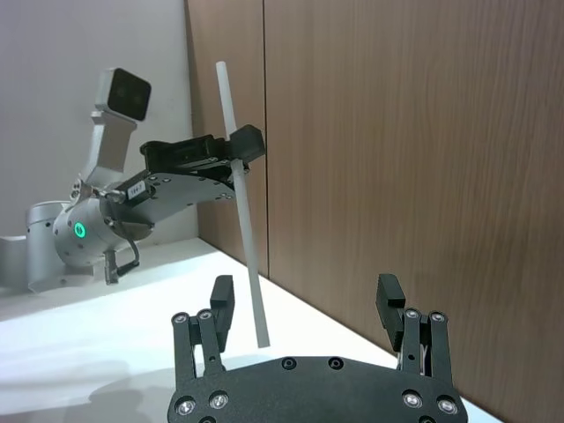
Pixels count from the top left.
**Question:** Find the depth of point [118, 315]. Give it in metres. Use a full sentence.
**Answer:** Seen from the camera, point [118, 315] lies at a depth of 0.606 m.

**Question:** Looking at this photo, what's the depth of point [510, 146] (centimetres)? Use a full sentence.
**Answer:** In this image, the depth of point [510, 146] is roughly 32.7 cm.

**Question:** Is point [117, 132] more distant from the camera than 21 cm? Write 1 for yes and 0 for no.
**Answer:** 1

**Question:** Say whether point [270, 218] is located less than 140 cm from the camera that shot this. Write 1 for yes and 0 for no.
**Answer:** 1

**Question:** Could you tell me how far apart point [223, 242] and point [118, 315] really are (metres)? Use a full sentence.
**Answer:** Point [118, 315] lies at a distance from point [223, 242] of about 0.325 m.

